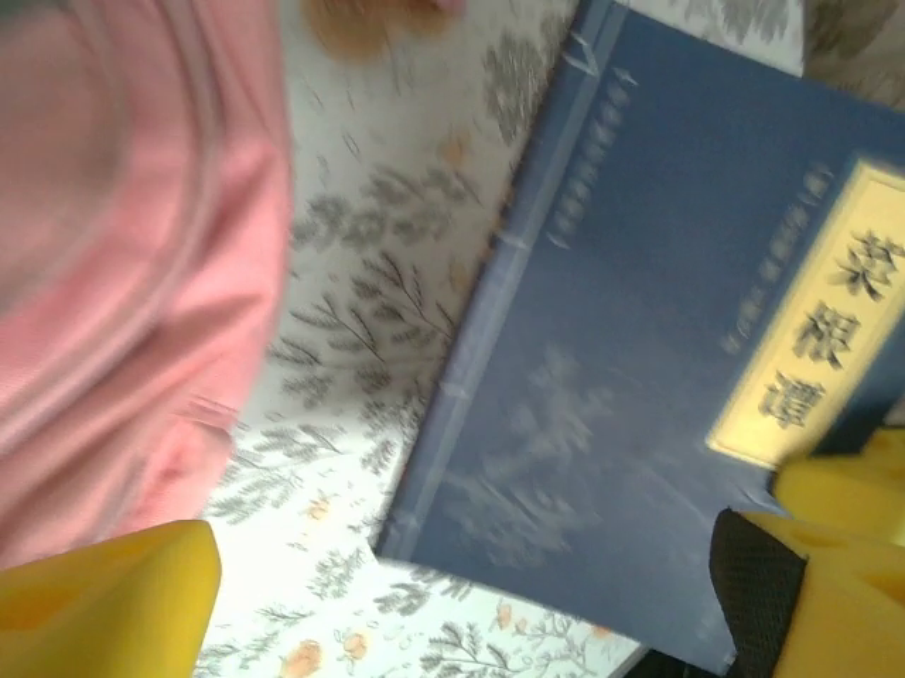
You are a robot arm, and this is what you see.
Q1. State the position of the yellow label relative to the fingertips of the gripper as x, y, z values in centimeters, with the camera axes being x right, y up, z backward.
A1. (10.9, 4.5, -6.3)

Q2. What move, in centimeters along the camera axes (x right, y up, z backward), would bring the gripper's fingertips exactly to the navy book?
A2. (6.5, 4.1, -6.9)

